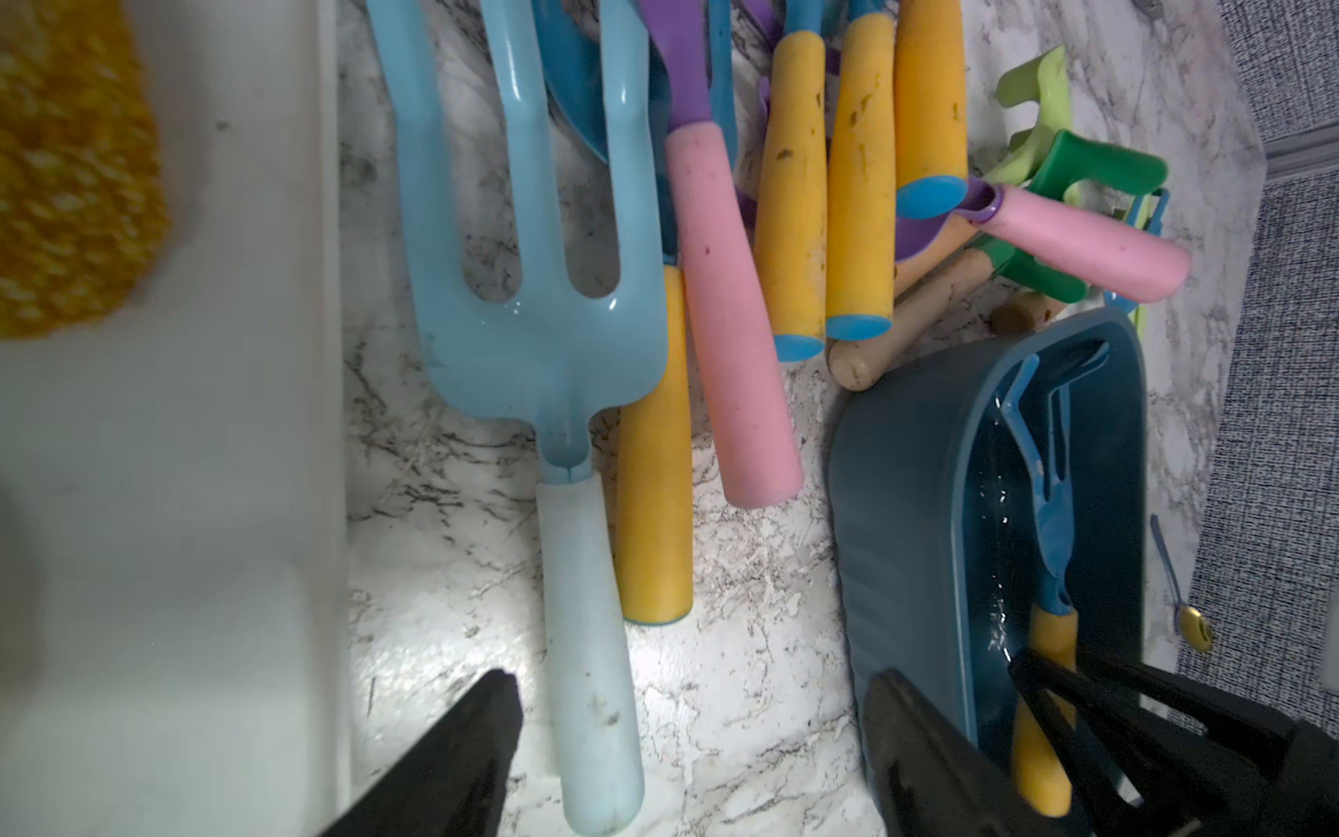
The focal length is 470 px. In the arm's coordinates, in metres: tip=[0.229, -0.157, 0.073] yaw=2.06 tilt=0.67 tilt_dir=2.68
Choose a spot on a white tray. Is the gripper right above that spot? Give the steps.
White tray: at (174, 652)
Going straight down, the gripper lands at: (602, 607)
Error right in the image: about -0.089 m
Error up in the image: about 0.005 m, after correcting for the viewing angle (in raw pixels, the point is below the landing spot)
Image right, in the arm's axes = (cos(yaw), sin(yaw)) = (cos(2.06), sin(2.06)) = (-0.470, 0.883)
Image up, in the arm's axes = (-sin(yaw), cos(yaw)) = (-0.883, -0.470)
Move = error right * image right + error up * image up = -0.089 * (-0.470, 0.883) + 0.005 * (-0.883, -0.470) = (0.037, -0.081) m
New position = tip + move = (0.229, -0.157) + (0.037, -0.081) = (0.266, -0.238) m
Distance to move = sqrt(0.037^2 + (-0.081)^2) = 0.089 m
Lined up (within 0.02 m)? 0.089 >= 0.02, so no
